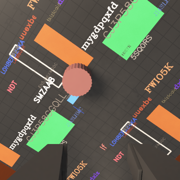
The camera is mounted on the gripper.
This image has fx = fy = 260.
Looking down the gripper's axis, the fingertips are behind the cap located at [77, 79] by 0.188 metres.
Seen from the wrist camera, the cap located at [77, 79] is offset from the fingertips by 0.007 metres to the left.
